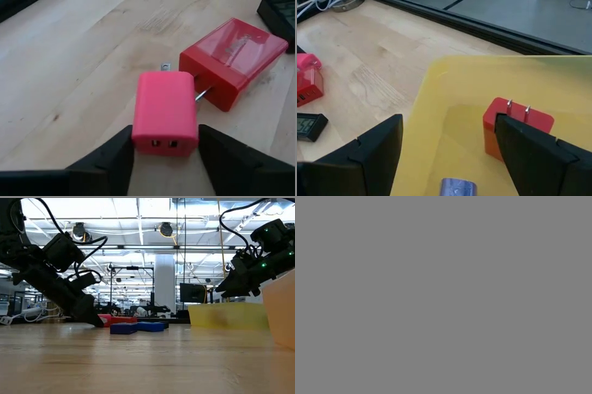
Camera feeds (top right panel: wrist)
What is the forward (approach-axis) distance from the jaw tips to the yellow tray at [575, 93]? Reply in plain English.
In the gripper's forward direction, the gap from the tips to the yellow tray at [575, 93] measures 7.6 centimeters.
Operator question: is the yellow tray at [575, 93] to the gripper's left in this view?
No.
